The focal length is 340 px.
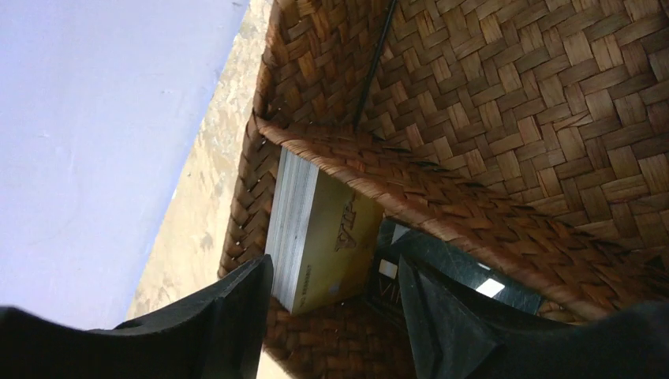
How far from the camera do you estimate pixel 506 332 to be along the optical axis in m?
0.064

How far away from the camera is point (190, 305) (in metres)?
0.093

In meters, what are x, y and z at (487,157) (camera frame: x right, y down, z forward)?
(0.068, -0.017, 0.157)

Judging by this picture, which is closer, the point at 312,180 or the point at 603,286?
the point at 603,286

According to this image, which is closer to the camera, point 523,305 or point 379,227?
point 523,305

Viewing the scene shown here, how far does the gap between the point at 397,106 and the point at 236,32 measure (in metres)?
0.148

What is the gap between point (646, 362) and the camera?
33mm

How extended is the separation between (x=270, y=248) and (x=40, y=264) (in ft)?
0.871

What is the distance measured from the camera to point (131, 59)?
222mm

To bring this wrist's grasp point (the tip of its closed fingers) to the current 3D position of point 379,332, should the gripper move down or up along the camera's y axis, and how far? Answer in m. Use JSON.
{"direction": "down", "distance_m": 0.040}

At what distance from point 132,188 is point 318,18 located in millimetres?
247

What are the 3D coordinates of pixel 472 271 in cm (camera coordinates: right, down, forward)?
(6.4, 3.8, 16.6)

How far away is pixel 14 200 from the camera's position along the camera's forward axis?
244 millimetres

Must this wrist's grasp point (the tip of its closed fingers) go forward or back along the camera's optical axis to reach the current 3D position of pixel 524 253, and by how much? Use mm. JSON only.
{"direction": "back", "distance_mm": 42}

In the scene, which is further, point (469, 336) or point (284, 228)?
point (284, 228)

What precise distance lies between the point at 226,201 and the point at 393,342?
17.2 centimetres

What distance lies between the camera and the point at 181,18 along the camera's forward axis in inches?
8.78

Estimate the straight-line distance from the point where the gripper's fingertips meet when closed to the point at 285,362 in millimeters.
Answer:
45

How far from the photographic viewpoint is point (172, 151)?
0.297 metres

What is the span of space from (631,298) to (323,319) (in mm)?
130

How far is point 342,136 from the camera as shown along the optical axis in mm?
165

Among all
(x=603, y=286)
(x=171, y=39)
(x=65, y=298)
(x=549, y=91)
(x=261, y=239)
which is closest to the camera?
(x=603, y=286)

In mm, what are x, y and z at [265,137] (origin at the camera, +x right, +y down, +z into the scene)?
(-33, -24, 151)

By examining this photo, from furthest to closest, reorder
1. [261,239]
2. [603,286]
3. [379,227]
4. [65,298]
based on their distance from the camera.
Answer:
[65,298] > [379,227] > [261,239] > [603,286]

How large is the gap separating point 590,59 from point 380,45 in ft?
0.312

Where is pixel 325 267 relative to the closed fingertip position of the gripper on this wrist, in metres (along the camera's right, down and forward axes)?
(-0.005, 0.002, 0.032)

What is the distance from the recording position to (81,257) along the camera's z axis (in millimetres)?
325
